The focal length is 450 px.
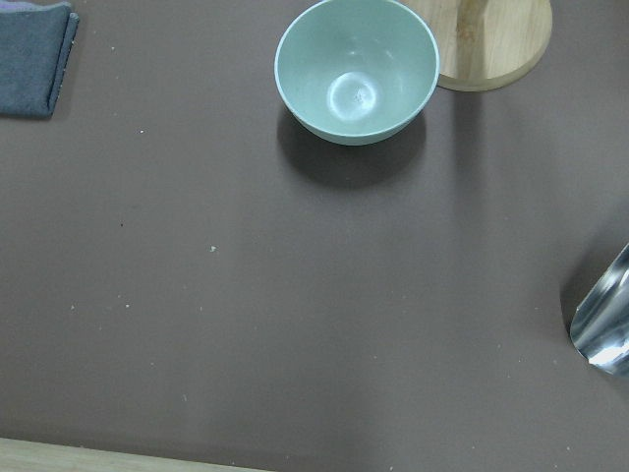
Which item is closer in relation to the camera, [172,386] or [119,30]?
[172,386]

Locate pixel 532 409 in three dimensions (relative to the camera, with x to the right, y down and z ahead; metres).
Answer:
(0.165, 0.134, 0.346)

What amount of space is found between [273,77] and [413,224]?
195mm

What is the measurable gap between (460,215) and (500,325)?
9.6 centimetres

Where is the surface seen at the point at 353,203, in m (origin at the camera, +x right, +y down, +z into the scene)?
(0.033, -0.028, 0.399)

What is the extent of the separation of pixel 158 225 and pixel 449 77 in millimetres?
295

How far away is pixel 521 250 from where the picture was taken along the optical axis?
37.7 centimetres

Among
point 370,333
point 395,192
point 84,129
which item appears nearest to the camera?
point 370,333

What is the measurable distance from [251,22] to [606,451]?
483 millimetres

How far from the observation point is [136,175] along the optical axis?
424 millimetres

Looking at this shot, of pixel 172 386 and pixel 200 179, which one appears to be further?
pixel 200 179

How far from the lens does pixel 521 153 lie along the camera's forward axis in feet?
1.304

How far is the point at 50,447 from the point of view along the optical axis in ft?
1.180

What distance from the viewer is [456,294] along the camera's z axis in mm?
372

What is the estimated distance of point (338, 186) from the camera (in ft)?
1.327

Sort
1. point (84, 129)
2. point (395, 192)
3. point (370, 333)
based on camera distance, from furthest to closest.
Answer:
point (84, 129) > point (395, 192) > point (370, 333)

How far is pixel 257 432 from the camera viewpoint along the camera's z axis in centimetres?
36.0

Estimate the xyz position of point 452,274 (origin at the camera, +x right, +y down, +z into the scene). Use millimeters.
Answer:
(113, 33, 377)

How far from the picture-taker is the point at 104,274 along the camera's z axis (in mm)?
403

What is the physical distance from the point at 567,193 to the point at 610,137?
6.6cm

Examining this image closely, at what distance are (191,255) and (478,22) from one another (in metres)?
0.338

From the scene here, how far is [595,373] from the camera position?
34.8cm
